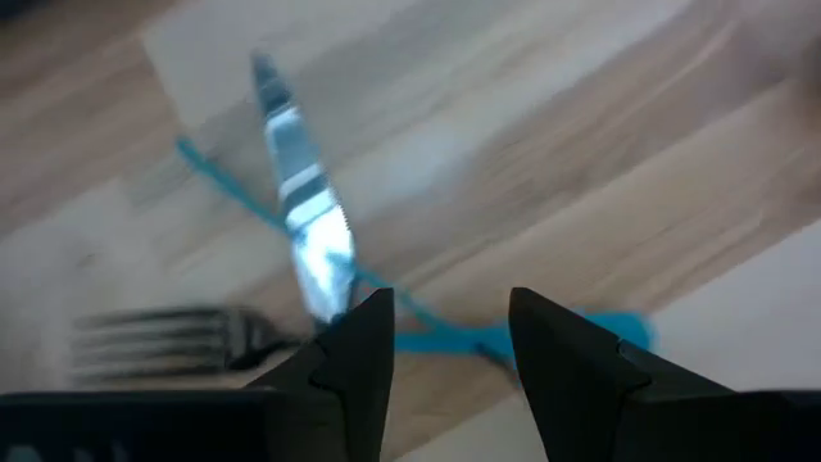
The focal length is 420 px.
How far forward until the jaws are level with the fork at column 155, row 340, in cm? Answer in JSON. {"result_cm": 2.2}
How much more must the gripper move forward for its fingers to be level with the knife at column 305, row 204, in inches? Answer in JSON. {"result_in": 1.6}
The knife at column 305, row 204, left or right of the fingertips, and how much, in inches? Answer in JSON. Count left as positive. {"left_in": 1.9}
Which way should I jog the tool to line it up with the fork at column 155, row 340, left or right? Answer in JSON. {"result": "left"}
